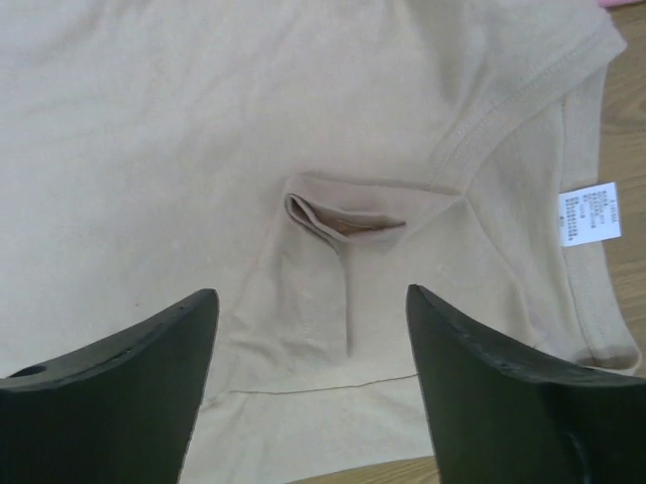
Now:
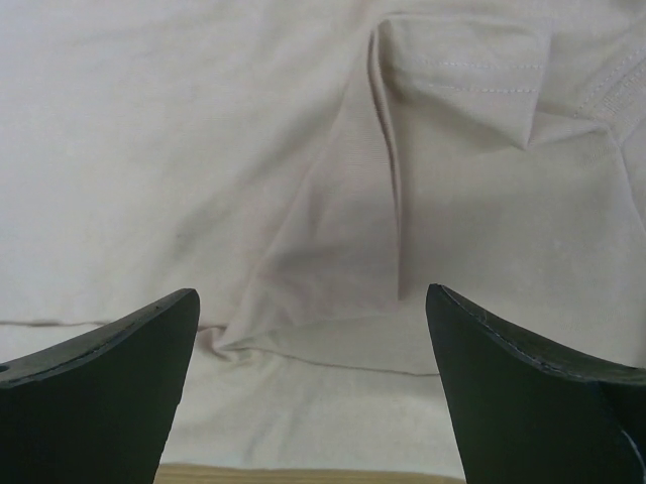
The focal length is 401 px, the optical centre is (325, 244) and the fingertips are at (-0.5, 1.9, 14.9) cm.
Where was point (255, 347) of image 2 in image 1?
[223, 391]
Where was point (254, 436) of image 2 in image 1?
[232, 465]
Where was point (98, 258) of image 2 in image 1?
[55, 338]
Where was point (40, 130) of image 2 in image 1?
out of view
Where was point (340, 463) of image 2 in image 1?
[309, 472]
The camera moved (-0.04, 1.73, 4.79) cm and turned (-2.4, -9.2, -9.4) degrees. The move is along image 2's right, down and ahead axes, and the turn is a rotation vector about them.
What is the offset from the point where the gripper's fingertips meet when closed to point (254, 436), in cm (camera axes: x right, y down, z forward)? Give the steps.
Same point in image 1: (232, 465)
Lens distortion: small, but the parallax is too slight for a reliable depth
Depth ~ 22.9 cm
Right of the camera = (x - centre x) * depth / focal length = (254 - 325) * 22.9 / 401 = -4.1 cm
Down from the camera = (y - centre y) * depth / focal length = (436 - 244) * 22.9 / 401 = 11.0 cm
Offset = (right, down, depth) - fingertips = (-4.1, 11.0, 22.9) - (-0.5, 1.9, 14.9) = (-3.6, 9.1, 8.0) cm
If I closed now, would that point be between the fingertips? no
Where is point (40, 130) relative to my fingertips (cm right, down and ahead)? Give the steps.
Same point in image 1: out of view, so can't triangulate
Depth ~ 20.7 cm
Right of the camera ~ -14.9 cm
Down from the camera ~ -6.0 cm
Offset = (right, down, depth) - fingertips = (-14.9, -6.0, 20.7) - (-0.5, 1.9, 14.9) = (-14.4, -7.9, 5.8) cm
If I closed now, would that point be between the fingertips? no
